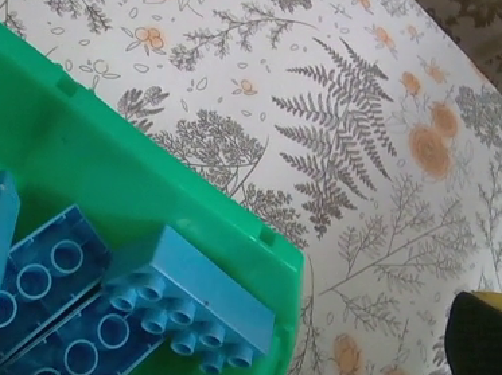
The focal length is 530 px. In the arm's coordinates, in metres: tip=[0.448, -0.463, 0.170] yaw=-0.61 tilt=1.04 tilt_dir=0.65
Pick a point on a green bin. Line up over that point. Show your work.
Green bin: at (137, 170)
Spot straight below the gripper: (38, 370)
Gap right in the picture ≈ 0.016 m
Gap up in the picture ≈ 0.061 m
Picture right, in the arm's axes = (cos(yaw), sin(yaw)) = (cos(-0.61), sin(-0.61)) = (0.820, -0.573)
Picture up, in the arm's axes = (-sin(yaw), cos(yaw)) = (0.573, 0.820)
Move = gap right * picture right + gap up * picture up = 0.016 * (0.820, -0.573) + 0.061 * (0.573, 0.820) = (0.048, 0.041) m
New position = tip + move = (0.448, -0.463) + (0.048, 0.041) = (0.496, -0.422) m
Distance to move = sqrt(0.048^2 + 0.041^2) = 0.063 m
Lined up already (within 0.02 m)? 0.063 >= 0.02, so no
